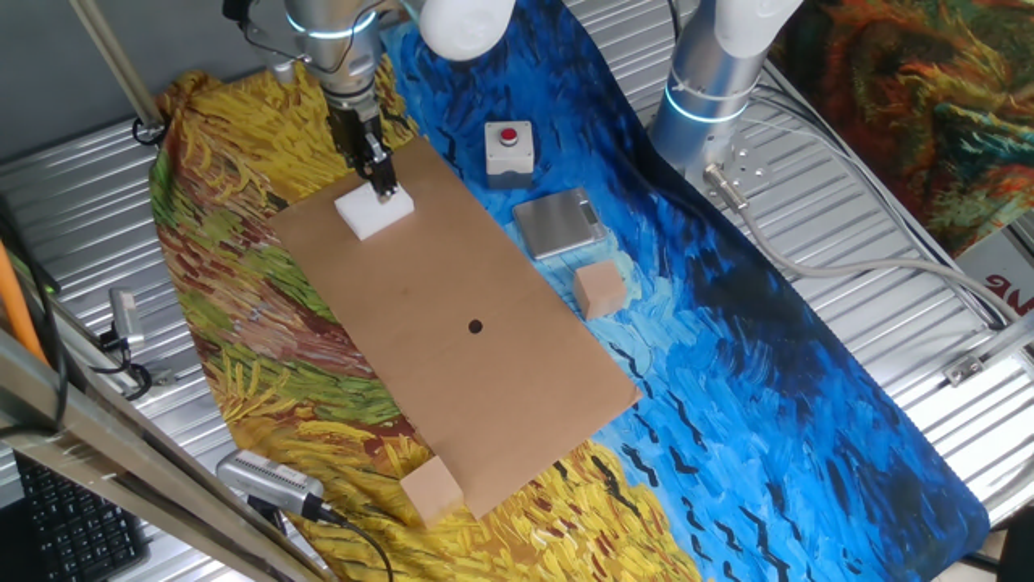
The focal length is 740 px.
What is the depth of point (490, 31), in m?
0.776
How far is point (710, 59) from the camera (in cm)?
99.0
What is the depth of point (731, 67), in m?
0.992
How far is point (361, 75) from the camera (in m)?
0.890
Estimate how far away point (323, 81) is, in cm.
89.1
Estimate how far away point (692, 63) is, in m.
1.017
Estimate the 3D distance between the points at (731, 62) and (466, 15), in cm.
41.1
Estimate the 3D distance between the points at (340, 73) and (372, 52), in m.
0.046
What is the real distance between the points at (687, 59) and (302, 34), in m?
0.509
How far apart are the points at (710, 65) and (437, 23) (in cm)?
42.4
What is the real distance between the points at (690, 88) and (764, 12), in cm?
16.1
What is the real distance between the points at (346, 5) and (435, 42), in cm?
11.9
